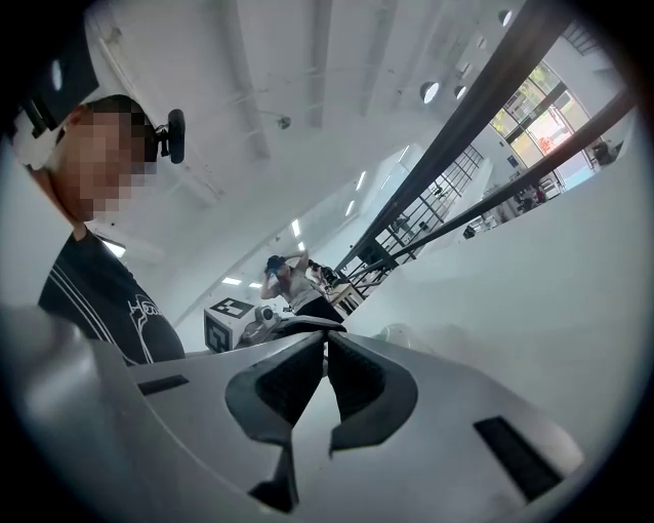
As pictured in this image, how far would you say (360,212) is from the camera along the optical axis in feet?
21.442

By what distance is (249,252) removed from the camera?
252.4 cm

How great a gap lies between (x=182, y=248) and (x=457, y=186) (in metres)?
6.966

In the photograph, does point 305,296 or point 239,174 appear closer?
point 305,296

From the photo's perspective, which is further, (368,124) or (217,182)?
(368,124)

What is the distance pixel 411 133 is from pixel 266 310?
5.955 m

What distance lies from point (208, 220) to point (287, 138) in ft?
7.603

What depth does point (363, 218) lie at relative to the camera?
6401mm

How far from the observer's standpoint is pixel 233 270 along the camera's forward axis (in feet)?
8.264

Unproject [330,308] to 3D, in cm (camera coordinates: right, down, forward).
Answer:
(3.8, 49.5, 160.3)

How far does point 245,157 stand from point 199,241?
180.6 cm

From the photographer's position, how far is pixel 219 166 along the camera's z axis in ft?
6.962

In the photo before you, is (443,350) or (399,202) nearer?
(443,350)

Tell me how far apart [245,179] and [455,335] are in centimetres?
352.1

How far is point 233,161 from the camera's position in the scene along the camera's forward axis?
226.0cm

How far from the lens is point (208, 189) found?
84.81 inches

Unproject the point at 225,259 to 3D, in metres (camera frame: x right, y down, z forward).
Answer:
(-1.782, -0.022, 2.422)

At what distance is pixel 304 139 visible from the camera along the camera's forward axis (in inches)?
116.91

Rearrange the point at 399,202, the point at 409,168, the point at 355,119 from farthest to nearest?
the point at 409,168 > the point at 355,119 > the point at 399,202

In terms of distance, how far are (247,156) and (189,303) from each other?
294.2cm

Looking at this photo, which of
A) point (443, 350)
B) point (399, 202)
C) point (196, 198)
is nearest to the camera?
point (443, 350)

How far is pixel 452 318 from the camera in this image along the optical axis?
0.731 ft

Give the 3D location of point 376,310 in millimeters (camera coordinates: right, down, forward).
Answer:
(181, 178, 537)
